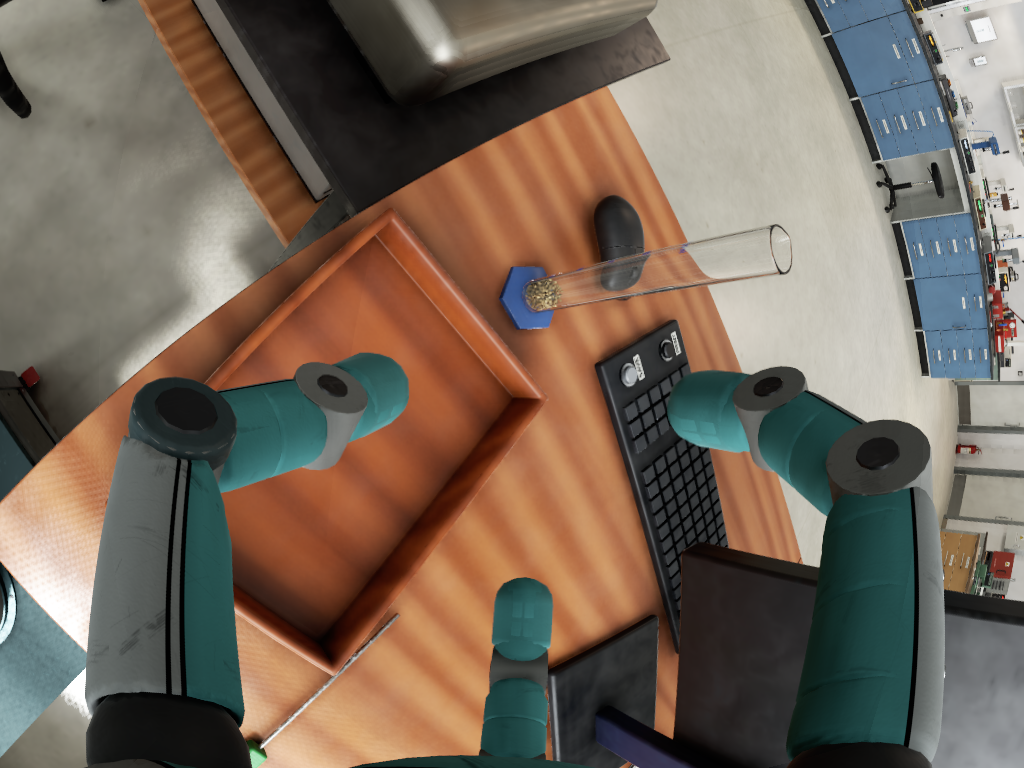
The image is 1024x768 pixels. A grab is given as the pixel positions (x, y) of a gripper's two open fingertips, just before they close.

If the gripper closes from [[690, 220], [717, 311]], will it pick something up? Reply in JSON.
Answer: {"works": false, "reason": "misses"}

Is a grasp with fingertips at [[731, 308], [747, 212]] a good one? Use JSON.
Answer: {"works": true}

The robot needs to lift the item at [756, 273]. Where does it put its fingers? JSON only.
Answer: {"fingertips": [[727, 215], [744, 298]]}

